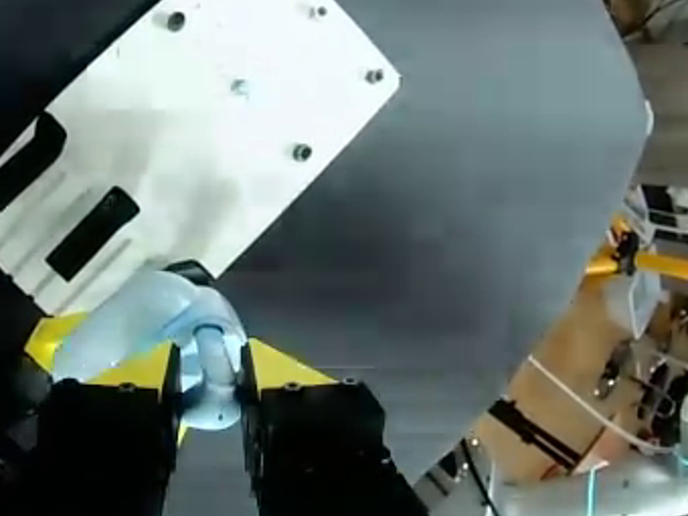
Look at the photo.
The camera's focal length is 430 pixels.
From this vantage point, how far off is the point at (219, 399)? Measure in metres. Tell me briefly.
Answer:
From the viewpoint of this photo, the point at (219, 399) is 0.099 m away.
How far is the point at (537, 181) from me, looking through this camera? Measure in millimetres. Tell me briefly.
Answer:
Looking through the camera, the point at (537, 181) is about 401 mm away.
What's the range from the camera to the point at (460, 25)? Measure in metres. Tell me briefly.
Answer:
In camera coordinates, the point at (460, 25) has a depth of 0.331 m.
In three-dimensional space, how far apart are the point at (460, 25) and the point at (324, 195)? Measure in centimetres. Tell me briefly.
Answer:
The real-world distance between the point at (460, 25) and the point at (324, 195) is approximately 20.0 cm.
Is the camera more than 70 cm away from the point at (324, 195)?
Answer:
No.
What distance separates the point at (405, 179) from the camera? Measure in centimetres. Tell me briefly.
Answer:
From where the picture was taken, the point at (405, 179) is about 33.0 cm away.
